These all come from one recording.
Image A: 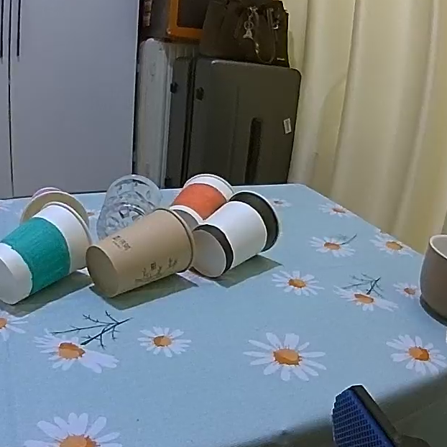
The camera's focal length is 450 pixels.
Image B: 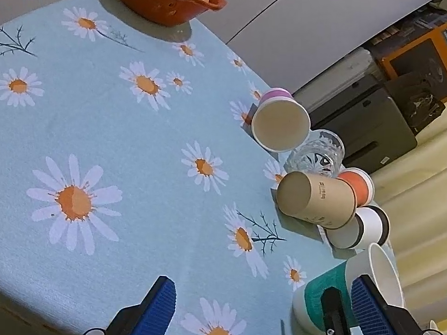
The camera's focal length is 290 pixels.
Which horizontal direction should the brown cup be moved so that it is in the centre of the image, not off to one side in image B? left
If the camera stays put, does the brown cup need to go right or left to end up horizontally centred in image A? right
